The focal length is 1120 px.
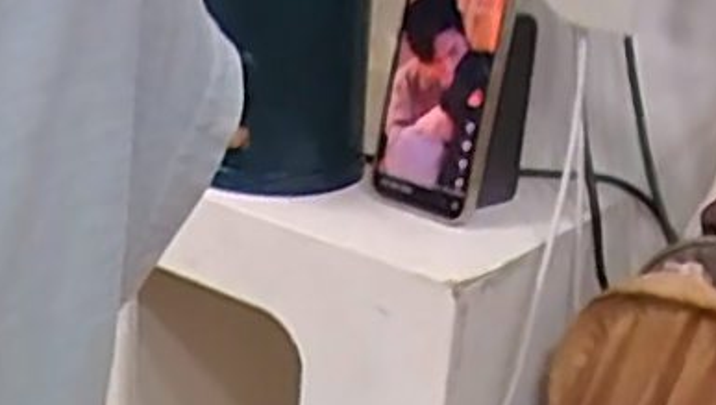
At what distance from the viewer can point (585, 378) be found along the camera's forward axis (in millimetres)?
741

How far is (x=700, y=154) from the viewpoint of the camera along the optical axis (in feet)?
2.80

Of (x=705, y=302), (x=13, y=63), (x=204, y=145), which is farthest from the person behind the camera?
(x=705, y=302)

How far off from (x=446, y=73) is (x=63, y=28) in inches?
20.48

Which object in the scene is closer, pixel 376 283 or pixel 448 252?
pixel 376 283

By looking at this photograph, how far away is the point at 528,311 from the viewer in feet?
2.38

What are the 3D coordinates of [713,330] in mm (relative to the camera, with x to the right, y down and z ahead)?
(214, 77, 667)

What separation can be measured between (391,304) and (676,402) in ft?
0.60

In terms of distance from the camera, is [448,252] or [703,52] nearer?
[448,252]

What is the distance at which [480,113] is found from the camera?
0.72 meters

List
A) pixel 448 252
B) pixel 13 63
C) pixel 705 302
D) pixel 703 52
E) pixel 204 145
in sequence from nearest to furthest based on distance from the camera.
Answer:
pixel 13 63 → pixel 204 145 → pixel 705 302 → pixel 448 252 → pixel 703 52

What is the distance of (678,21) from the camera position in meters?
0.82

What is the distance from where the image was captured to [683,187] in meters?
0.86

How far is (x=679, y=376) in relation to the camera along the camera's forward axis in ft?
2.21

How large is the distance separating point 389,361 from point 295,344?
78 mm

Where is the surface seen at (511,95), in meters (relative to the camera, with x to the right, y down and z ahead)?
(0.104, -0.073, 0.758)

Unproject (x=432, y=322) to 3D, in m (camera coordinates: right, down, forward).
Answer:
(0.044, 0.071, 0.659)

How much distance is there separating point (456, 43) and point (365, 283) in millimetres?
171

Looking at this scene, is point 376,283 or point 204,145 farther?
point 376,283

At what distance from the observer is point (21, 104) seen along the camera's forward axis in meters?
0.23

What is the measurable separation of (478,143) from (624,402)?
7.53 inches

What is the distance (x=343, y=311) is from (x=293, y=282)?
0.04 m

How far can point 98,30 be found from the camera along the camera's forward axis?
0.801 ft
